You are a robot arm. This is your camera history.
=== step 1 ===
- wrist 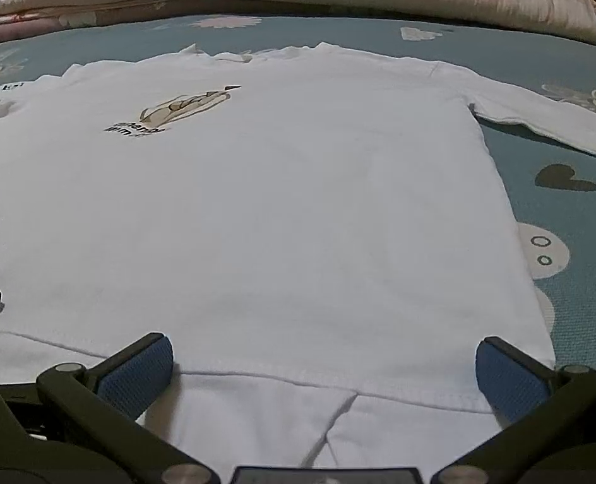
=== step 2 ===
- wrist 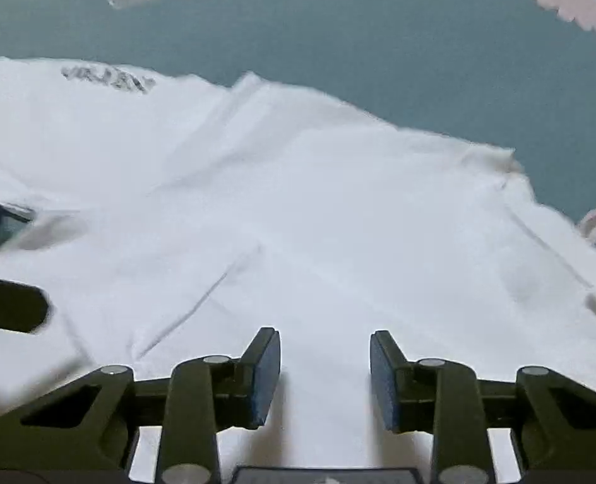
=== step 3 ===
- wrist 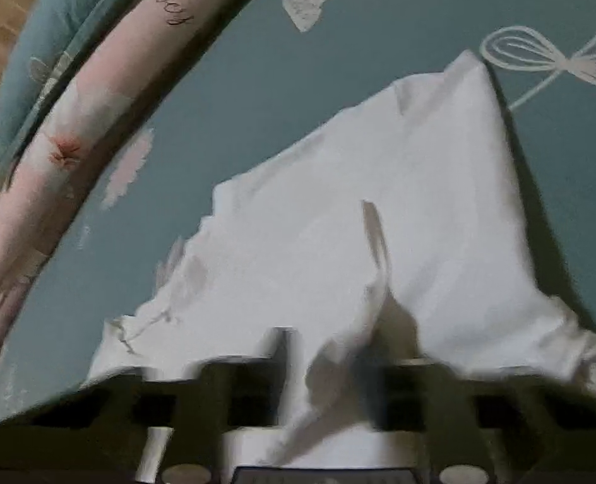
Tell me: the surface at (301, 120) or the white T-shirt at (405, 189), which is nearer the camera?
the white T-shirt at (405, 189)
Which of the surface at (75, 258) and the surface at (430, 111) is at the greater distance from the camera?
the surface at (75, 258)
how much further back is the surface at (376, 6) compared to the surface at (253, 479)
~238 millimetres
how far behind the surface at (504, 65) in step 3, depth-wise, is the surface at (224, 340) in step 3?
~45 millimetres
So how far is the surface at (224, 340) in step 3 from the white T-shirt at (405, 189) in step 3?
~113 millimetres
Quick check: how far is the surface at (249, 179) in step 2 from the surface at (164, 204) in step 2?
~47 millimetres
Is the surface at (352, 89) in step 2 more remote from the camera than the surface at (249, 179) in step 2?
yes
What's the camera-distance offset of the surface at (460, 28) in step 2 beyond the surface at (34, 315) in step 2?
~200 millimetres
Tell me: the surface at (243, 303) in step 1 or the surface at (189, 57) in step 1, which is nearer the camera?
the surface at (243, 303) in step 1
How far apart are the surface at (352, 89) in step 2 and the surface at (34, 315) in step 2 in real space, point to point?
~235 millimetres
